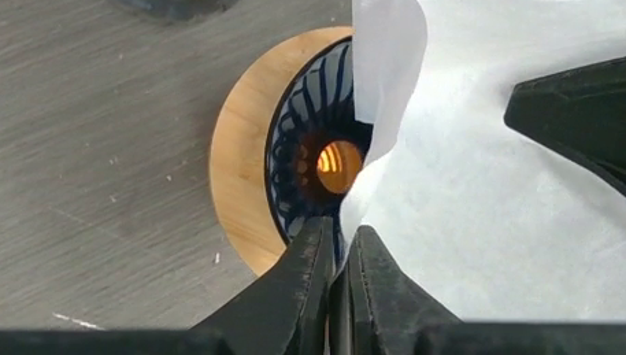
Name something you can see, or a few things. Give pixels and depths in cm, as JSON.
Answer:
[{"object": "dripper", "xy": [300, 139], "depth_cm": 24.5}]

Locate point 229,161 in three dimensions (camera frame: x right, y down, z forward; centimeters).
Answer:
(-3.3, -0.7, 23.7)

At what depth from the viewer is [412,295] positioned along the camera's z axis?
9.5cm

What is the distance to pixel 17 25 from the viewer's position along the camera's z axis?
0.347m

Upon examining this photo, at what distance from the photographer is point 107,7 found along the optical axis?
35.9 cm

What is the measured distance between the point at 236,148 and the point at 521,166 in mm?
116

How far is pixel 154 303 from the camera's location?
14.45 inches

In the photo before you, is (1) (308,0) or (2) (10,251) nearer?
(2) (10,251)

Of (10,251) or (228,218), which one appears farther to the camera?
(10,251)

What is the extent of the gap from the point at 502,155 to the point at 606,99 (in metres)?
0.034

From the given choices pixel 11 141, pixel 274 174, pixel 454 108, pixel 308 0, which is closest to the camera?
pixel 454 108

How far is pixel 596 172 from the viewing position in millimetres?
152

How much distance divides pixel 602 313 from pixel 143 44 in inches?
11.69

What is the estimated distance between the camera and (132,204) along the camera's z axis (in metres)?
0.363

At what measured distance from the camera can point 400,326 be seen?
8.2 centimetres

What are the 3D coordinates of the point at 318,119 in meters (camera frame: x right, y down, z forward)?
(0.003, -0.024, 0.250)

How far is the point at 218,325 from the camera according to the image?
8.3 centimetres

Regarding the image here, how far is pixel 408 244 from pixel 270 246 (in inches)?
3.46
